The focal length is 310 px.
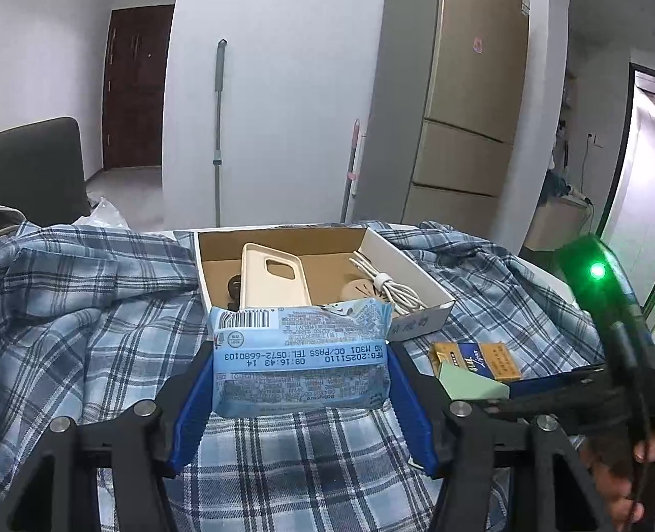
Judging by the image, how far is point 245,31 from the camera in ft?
3.352

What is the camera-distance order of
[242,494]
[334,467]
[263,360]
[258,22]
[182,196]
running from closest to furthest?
[263,360] → [242,494] → [334,467] → [258,22] → [182,196]

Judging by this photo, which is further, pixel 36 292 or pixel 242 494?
pixel 36 292

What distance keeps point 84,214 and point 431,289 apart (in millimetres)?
1109

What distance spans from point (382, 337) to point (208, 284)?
0.833ft

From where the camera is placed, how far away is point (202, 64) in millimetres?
1037

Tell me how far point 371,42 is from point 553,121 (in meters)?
1.076

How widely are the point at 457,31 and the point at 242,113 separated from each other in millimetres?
956

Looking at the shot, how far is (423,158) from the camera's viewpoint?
3.488 feet

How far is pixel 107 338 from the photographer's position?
221mm

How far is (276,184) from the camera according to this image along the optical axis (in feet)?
4.684

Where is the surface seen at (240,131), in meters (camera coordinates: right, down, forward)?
(-0.376, -0.595, 1.247)

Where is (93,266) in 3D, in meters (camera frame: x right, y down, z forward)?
(-0.216, 0.001, 0.230)

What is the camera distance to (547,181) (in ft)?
4.815

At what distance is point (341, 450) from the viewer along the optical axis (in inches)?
7.37

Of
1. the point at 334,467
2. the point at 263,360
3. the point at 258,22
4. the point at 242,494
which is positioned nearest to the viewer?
the point at 263,360

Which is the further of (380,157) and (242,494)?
(380,157)

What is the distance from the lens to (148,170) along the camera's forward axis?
328.3 cm

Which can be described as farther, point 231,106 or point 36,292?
point 231,106

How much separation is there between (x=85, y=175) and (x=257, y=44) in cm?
284.5

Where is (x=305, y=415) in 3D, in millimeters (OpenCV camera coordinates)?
(-14, 110, 209)

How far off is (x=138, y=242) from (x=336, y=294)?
0.230 m

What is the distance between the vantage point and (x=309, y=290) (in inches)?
13.72
